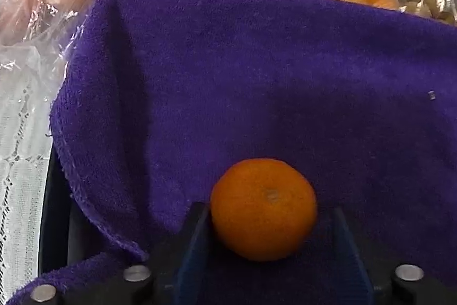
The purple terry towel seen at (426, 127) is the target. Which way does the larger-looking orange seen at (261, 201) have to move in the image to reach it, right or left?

Right

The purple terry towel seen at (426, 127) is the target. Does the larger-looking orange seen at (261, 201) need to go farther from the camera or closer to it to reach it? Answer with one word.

Farther

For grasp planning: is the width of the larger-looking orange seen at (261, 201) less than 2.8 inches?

Yes

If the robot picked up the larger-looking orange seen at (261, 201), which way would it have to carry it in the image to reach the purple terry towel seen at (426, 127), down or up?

Up

